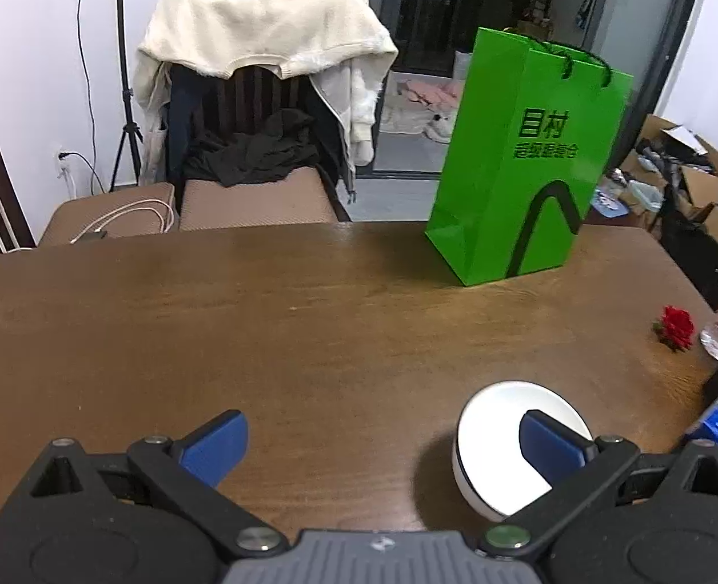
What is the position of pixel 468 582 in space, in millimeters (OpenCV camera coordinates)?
(14, 39, 47)

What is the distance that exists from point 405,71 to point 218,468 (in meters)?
3.68

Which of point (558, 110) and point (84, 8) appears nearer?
point (558, 110)

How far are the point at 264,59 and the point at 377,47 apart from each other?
29.0cm

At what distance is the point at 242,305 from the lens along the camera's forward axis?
0.42 metres

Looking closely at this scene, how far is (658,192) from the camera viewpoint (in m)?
1.79

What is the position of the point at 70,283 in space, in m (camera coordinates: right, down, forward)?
(-0.336, -0.013, 0.415)

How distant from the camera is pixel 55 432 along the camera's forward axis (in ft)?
0.96

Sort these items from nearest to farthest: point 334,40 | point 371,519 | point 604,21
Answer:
point 371,519
point 334,40
point 604,21

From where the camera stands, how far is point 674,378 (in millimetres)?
408

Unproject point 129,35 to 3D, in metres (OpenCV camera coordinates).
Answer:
(-0.791, -0.875, 1.107)

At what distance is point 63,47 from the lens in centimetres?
103.2

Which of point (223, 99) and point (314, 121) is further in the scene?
point (314, 121)

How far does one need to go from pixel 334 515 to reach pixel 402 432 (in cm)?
9.2

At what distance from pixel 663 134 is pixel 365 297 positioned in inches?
97.07

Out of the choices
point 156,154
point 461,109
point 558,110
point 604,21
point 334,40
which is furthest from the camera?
point 604,21

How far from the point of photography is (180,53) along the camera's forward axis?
858mm

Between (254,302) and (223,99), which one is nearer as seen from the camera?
(254,302)

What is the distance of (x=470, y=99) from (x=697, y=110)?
2.59 m

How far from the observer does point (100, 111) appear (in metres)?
1.25

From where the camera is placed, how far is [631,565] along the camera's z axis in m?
0.04

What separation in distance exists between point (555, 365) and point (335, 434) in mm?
241

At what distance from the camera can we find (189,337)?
0.39 m
